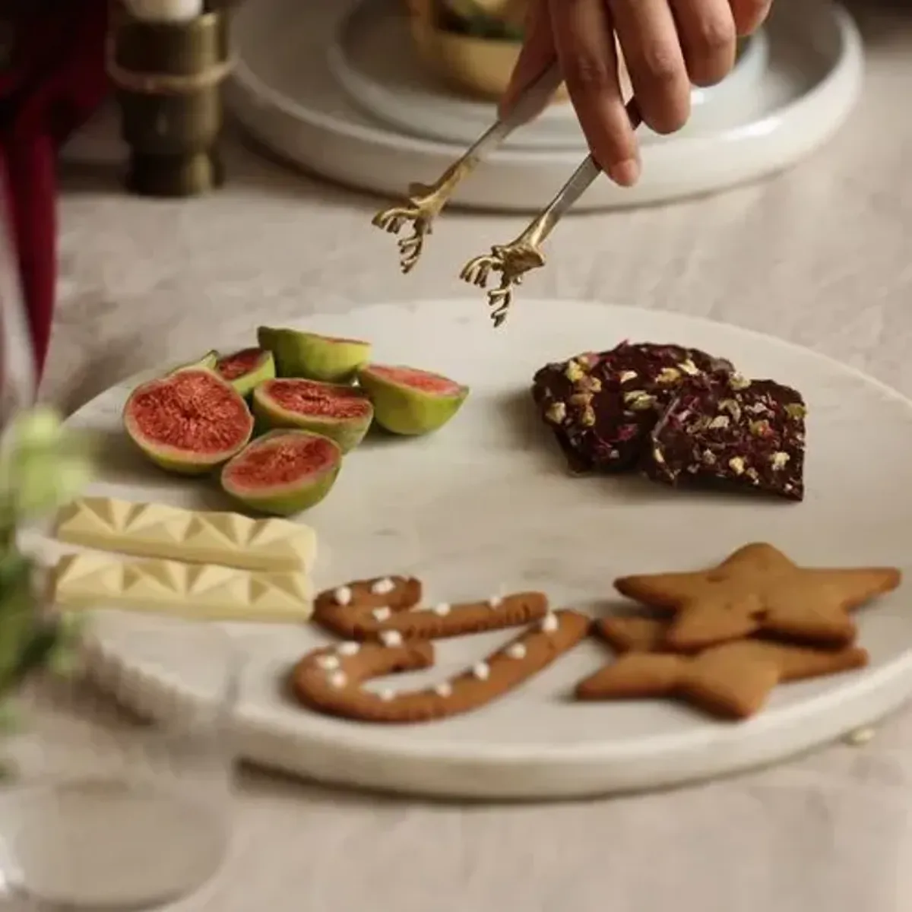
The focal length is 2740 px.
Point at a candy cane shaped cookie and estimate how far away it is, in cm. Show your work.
Location: (438, 701)
Edge pixels: (293, 692), (587, 634)
Size in pixels = sqrt((587 - 293)^2 + (692 - 634)^2) = 300 px
Real size: about 9.0 cm
Depth = focal length * real size / size in pixels = 2740 * 9.0 / 300 = 82.2 cm
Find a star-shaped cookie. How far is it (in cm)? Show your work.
Location: (707, 669)
Edge pixels: (587, 678), (866, 664)
Size in pixels = sqrt((866 - 587)^2 + (678 - 664)^2) = 279 px
Real size: about 8.4 cm
Depth = focal length * real size / size in pixels = 2740 * 8.4 / 279 = 82.5 cm
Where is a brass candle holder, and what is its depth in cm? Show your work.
Location: (172, 100)
Edge pixels: (168, 22), (173, 195)
Size in pixels = sqrt((173 - 168)^2 + (195 - 22)^2) = 173 px
Real size: about 7.3 cm
Depth = focal length * real size / size in pixels = 2740 * 7.3 / 173 = 115.6 cm
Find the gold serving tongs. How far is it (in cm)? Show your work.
Location: (533, 237)
Edge pixels: (489, 302), (638, 108)
Size in pixels = sqrt((638 - 489)^2 + (302 - 108)^2) = 245 px
Real size: about 8.2 cm
Depth = focal length * real size / size in pixels = 2740 * 8.2 / 245 = 91.7 cm
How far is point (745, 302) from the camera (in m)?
1.114
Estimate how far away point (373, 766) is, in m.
0.804
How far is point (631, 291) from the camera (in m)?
1.122
